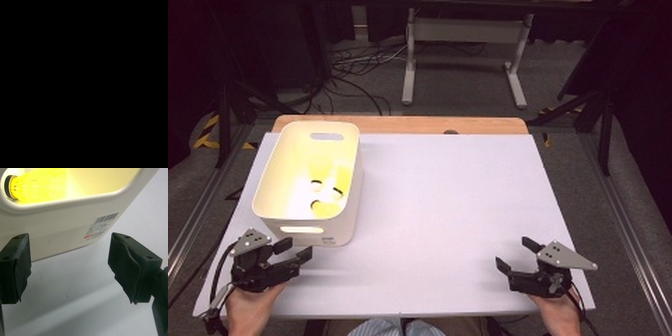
- the spot at column 159, row 315 ↔ the barcode label at column 101, row 225 distance: 0.093 metres
- the spot at column 115, row 248-to-barcode label at column 101, row 225 depth gap: 0.044 metres
- measured depth of the spot at column 88, row 185: 0.201 metres
- viewer distance to the spot at column 159, row 315: 0.075 metres
